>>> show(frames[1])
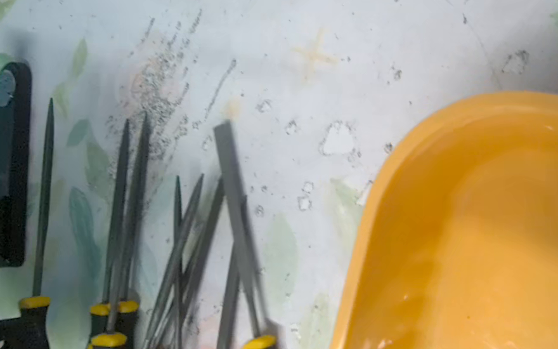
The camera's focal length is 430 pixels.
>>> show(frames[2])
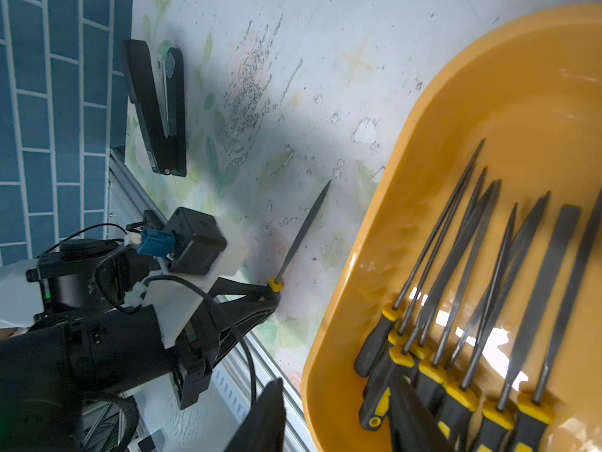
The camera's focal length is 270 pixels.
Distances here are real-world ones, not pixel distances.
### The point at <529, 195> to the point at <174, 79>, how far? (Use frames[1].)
Roughly 9.5 inches.

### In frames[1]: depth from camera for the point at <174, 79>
12.5 inches or so.

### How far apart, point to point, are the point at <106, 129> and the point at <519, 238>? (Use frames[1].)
11.8 inches or so.

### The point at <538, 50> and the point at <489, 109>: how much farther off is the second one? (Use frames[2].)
My estimate is 1.7 inches.

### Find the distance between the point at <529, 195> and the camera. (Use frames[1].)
Roughly 6.5 inches.

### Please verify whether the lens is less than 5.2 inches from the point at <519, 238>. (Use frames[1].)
No

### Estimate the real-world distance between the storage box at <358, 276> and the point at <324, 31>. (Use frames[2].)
Somewhere around 7.5 inches.

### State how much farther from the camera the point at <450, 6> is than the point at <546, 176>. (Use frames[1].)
The point at <450, 6> is farther by 1.3 inches.

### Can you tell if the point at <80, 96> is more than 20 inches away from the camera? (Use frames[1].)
No

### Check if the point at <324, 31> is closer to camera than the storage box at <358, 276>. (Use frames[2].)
No

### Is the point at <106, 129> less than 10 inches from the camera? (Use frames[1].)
No

